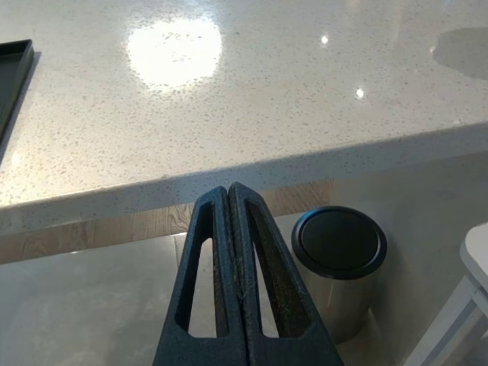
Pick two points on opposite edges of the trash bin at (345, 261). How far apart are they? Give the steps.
Actual span ≈ 26.8 cm
Opposite edges: (321, 207), (367, 311)
Apparent span = √((367 - 321)² + (311 - 207)²) = 114 px
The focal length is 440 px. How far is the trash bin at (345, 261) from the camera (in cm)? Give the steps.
Depth = focal length · actual span / apparent span = 440 · 26.8 / 114 = 103.4 cm
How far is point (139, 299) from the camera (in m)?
1.26
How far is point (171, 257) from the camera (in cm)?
134.4
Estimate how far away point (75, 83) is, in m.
0.50
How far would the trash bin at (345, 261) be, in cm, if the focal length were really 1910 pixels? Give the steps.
Depth = focal length · actual span / apparent span = 1910 · 26.8 / 114 = 449.0 cm
